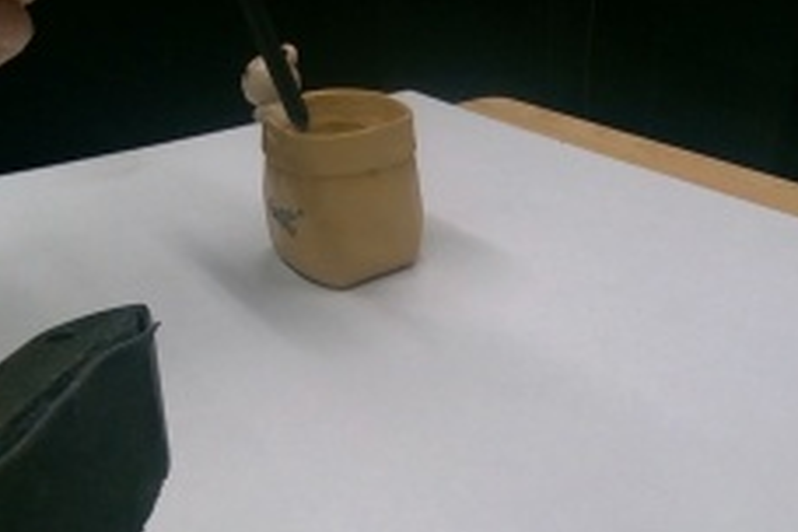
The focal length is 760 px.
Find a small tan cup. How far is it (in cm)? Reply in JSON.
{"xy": [341, 197], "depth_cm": 34.4}
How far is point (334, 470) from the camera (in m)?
0.251
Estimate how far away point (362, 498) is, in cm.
24.0
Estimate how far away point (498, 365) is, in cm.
30.3
